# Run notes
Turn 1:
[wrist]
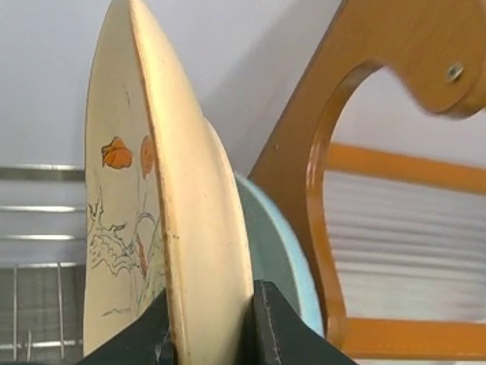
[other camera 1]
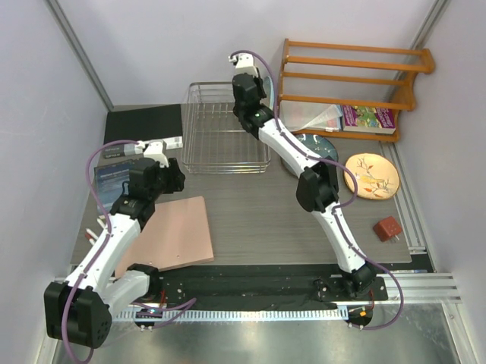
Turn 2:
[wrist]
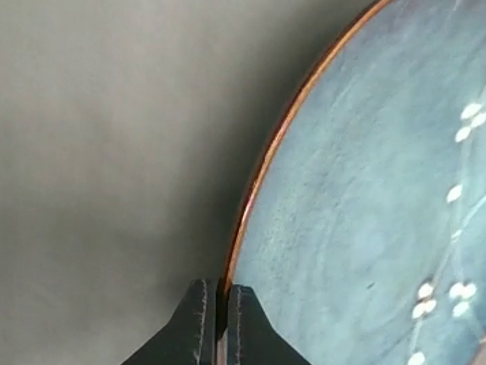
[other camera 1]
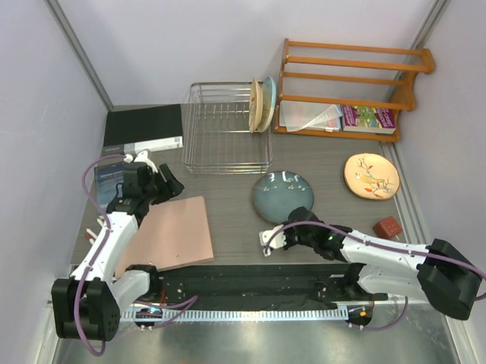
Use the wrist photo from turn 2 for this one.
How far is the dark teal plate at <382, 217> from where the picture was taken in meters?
Roughly 0.217 m.

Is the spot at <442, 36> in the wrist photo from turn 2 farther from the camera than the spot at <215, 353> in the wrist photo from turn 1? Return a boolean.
True

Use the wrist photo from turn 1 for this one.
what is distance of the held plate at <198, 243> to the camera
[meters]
Roughly 0.103 m.

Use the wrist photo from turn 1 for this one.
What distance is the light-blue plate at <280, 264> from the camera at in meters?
Roughly 0.218 m.

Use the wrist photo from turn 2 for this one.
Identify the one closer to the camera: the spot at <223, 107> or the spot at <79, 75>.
The spot at <79, 75>.

